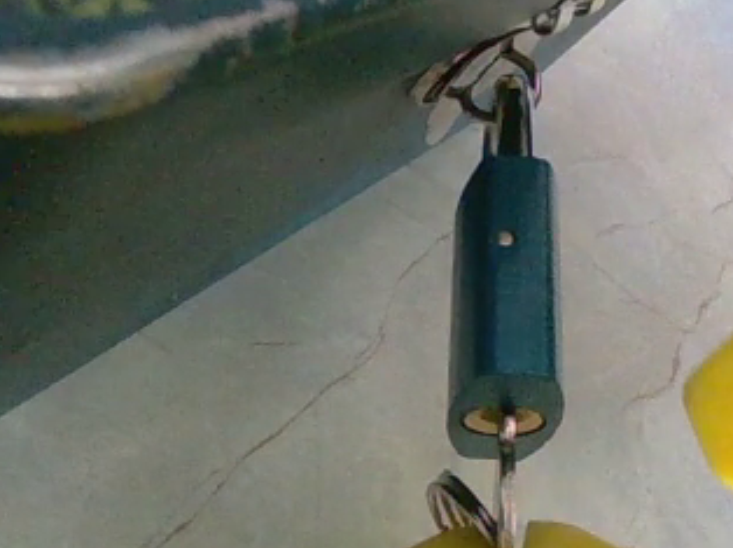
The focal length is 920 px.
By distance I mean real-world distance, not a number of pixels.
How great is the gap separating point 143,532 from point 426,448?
0.142 feet

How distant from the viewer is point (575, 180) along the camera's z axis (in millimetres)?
192

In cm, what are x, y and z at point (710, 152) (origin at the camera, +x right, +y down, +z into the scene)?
(9.3, -3.3, 23.7)

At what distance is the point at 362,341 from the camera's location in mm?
138

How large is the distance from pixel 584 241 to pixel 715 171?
0.073 m

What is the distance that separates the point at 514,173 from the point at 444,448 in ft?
0.188

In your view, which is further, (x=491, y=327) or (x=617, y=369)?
(x=617, y=369)

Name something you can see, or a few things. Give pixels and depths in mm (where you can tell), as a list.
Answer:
- key [510, 495]
- padlock [505, 292]: 85 mm

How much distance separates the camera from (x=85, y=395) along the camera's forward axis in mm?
111

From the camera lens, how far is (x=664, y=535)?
15.5 cm

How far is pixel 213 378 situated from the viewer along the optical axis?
0.396 ft

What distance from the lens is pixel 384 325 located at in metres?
0.141

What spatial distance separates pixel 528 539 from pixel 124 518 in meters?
0.046

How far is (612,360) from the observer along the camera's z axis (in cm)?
16.9

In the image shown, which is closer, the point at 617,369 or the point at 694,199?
the point at 617,369

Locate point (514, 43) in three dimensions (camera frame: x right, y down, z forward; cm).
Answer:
(1.6, -2.5, 9.5)

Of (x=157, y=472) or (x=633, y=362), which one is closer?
(x=157, y=472)

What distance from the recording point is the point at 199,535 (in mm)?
110
